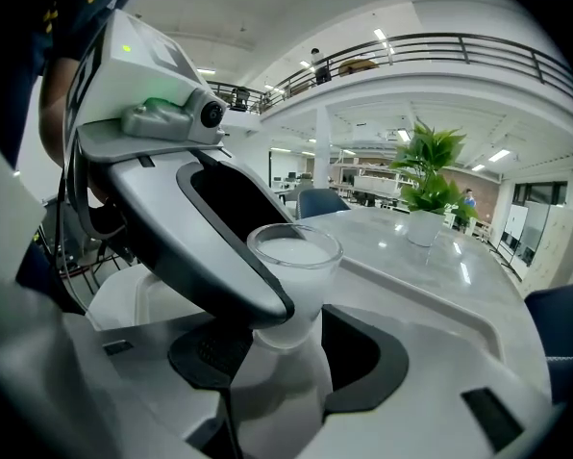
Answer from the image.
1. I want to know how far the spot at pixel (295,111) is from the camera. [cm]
295 centimeters
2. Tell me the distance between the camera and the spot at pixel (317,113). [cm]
254 centimeters
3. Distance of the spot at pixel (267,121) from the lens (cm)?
381 centimeters
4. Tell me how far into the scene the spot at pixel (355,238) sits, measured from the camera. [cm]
37 centimeters
